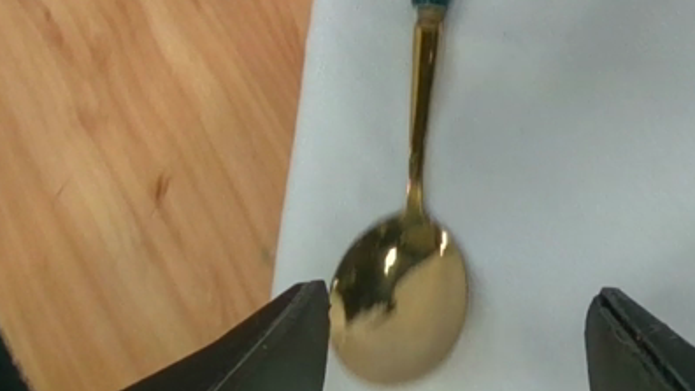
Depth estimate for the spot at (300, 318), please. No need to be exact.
0.13m
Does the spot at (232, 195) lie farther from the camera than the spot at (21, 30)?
no
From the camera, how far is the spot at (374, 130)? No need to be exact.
0.22m
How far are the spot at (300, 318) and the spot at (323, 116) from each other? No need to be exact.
0.11m
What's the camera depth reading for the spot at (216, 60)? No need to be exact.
0.25m
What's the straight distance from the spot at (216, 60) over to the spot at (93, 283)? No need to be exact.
0.09m
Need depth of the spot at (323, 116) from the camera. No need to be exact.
0.23m
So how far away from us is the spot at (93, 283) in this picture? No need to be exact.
0.27m
